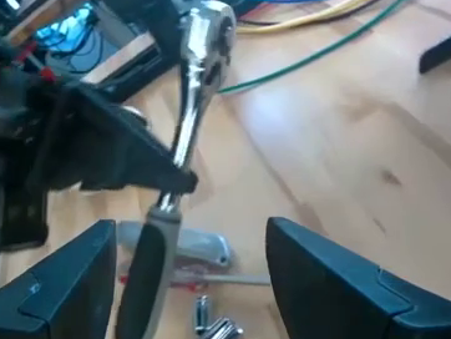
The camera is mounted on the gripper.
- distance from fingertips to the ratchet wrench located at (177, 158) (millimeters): 102
